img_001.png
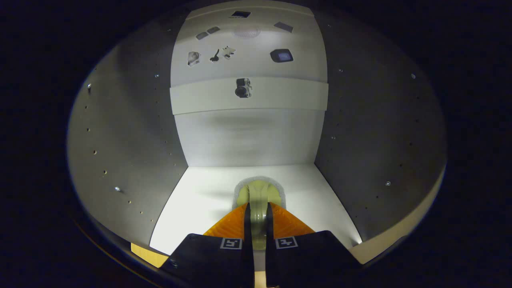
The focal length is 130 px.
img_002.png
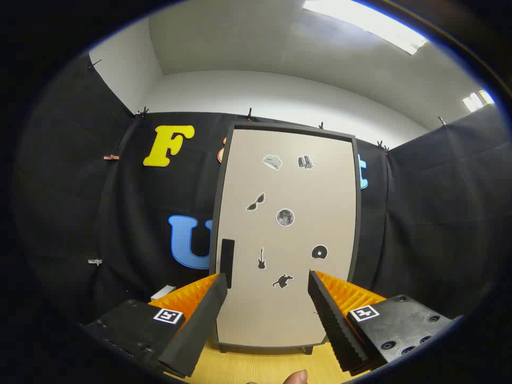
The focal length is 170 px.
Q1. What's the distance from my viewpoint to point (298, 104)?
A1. Around 51 inches.

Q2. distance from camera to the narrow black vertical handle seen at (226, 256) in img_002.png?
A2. Looks like 15 inches.

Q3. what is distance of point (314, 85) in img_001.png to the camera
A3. I'd estimate 9 inches.

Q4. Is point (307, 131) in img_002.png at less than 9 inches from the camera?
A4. no

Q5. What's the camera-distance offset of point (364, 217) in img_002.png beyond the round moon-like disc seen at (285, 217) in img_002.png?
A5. The gap is 22 inches.

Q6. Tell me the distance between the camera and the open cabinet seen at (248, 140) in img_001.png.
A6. Somewhere near 11 inches.

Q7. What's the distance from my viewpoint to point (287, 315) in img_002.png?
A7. About 13 inches from the camera.

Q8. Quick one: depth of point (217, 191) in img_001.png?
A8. It's roughly 10 inches from the lens.

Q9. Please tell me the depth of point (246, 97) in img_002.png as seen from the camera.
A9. Close to 50 inches.

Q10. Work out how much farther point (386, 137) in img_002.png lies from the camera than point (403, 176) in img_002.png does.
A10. The gap is 21 inches.

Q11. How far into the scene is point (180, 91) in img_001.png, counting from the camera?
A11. 8 inches or so.

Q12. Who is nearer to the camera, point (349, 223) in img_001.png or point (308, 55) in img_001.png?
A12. Point (349, 223) in img_001.png is nearer.

